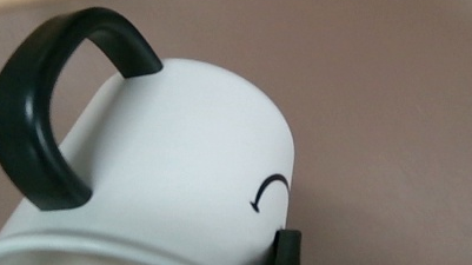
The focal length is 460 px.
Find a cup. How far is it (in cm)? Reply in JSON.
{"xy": [166, 183], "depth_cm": 13.4}
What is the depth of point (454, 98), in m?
0.535
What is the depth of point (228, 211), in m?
0.138
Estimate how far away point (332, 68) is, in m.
0.504
